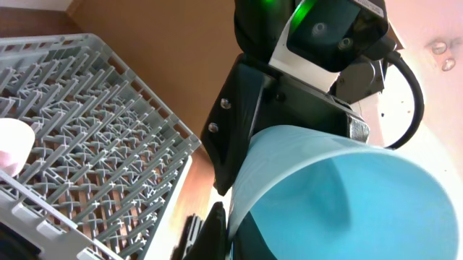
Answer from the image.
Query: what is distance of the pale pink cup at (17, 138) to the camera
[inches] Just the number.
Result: 13.5
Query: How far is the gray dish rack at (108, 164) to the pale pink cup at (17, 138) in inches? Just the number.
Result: 9.2
